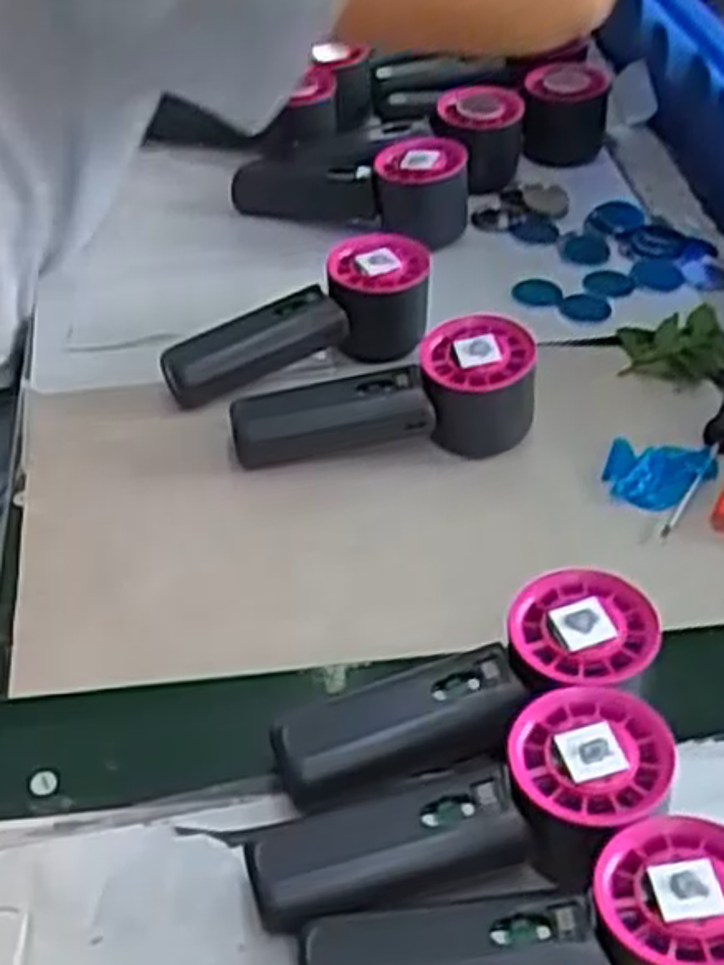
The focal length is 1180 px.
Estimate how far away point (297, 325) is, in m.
0.637
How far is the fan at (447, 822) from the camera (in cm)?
42.5
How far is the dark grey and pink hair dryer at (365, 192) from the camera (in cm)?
76.9
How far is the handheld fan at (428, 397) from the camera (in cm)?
60.3
